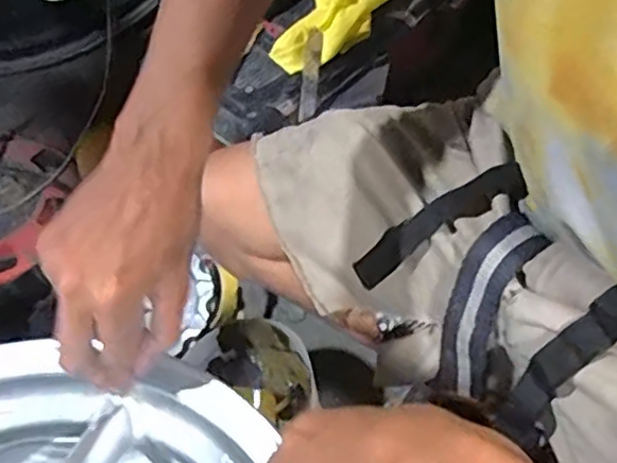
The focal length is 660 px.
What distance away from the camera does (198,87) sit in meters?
0.392

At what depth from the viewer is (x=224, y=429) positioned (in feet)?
1.453

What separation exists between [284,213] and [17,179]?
362 millimetres

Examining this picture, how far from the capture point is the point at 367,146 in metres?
0.557

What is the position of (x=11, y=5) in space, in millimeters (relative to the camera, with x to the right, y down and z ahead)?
(-443, -338, 1001)

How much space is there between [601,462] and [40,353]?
365 millimetres

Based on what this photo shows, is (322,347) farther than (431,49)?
No

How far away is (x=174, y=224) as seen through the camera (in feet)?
1.289

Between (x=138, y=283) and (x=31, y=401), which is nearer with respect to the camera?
(x=138, y=283)

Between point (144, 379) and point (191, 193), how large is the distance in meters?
0.135

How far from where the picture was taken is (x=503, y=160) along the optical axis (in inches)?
18.90

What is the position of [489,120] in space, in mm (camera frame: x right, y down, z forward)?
(149, -91, 534)

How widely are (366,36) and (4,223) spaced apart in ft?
1.540

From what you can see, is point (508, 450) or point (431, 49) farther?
point (431, 49)

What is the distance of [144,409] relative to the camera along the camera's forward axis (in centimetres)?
46.0

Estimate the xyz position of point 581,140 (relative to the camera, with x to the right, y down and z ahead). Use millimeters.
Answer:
(111, -37, 261)

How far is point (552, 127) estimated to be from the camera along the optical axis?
27.7cm

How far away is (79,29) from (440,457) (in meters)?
0.985

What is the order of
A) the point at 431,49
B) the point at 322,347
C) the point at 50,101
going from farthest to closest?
the point at 50,101 → the point at 431,49 → the point at 322,347

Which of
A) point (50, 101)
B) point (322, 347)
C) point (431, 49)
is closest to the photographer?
point (322, 347)

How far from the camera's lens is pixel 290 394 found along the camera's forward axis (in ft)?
2.289

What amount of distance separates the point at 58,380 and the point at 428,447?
31.8 centimetres

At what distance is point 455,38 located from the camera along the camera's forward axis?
874mm
